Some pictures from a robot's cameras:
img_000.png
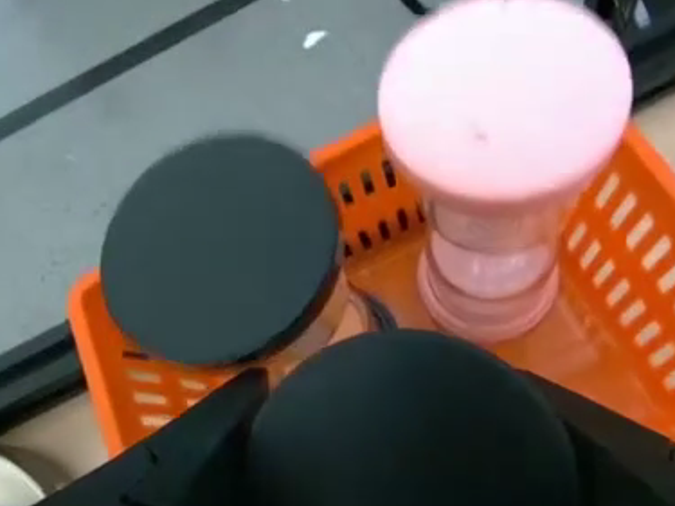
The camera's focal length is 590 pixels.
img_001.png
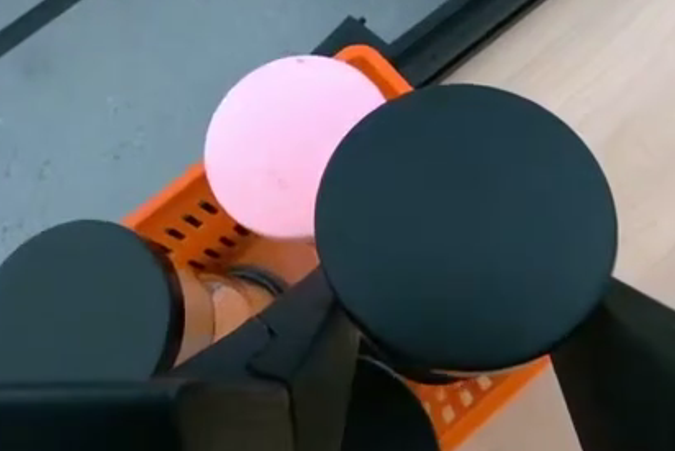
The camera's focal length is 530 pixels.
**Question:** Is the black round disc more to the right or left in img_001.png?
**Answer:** right

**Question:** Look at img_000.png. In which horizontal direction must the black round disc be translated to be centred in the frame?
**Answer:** right

